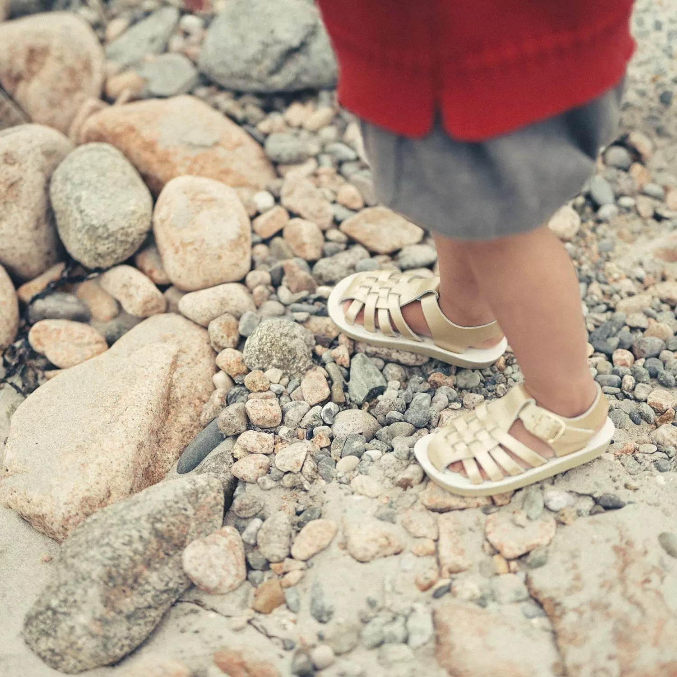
The gold sandal at (495, 439) has a depth from the camera of 71 cm.
The camera sees the white rubber sole at (515, 480) at a depth of 70 cm.
The picture puts the gray rock at (99, 206) at a depth of 93 cm.
